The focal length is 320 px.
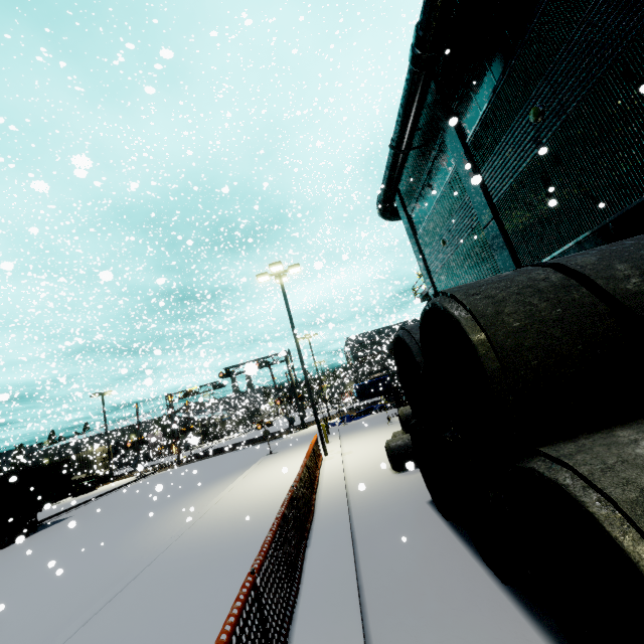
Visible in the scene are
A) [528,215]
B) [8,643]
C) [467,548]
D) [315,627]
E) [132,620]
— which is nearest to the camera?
[315,627]

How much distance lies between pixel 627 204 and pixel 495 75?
643 centimetres

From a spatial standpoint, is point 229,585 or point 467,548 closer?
point 467,548

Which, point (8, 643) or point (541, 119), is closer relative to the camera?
point (8, 643)

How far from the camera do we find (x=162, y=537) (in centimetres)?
1070

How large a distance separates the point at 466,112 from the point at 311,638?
16.1 metres

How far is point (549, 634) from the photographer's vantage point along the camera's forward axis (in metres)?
3.24

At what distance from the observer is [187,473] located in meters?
26.8

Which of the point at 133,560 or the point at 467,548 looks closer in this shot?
the point at 467,548

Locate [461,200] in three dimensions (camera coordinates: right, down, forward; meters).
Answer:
(6.33, -5.50, 14.62)

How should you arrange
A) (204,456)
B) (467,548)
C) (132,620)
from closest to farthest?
(467,548) < (132,620) < (204,456)

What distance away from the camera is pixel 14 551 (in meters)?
15.1

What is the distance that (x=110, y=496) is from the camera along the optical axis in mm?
25938

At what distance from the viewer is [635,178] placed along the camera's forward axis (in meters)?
7.32

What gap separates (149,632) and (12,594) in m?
8.25

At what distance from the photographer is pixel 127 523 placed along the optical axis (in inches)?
564

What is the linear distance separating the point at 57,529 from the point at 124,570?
44.6 feet

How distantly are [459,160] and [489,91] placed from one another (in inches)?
104

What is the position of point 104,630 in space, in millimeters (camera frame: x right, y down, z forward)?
(-3666, 5189, 5418)

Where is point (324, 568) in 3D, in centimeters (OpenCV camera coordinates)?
(4, 413, 541)

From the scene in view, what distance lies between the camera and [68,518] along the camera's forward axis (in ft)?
67.3

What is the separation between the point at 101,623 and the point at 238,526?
351cm

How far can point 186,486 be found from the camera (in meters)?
20.1
